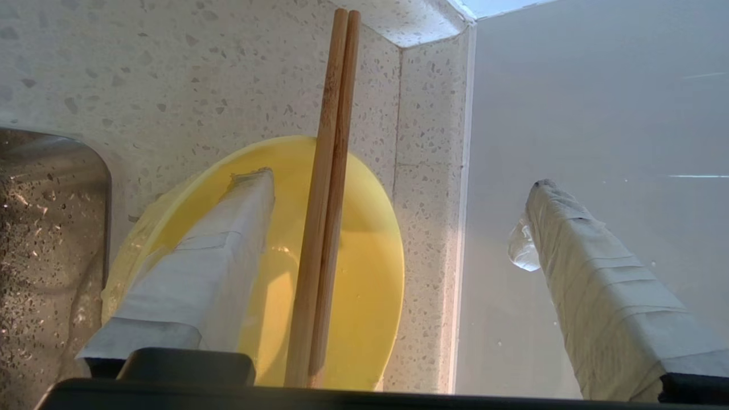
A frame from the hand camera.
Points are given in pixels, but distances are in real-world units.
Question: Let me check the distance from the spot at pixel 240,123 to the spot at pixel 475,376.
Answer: about 218 mm

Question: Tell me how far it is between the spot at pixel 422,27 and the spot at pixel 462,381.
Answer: about 242 mm

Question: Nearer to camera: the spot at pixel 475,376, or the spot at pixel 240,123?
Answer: the spot at pixel 240,123

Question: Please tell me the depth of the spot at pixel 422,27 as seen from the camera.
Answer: about 242 mm

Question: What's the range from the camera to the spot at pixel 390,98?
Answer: about 260 mm

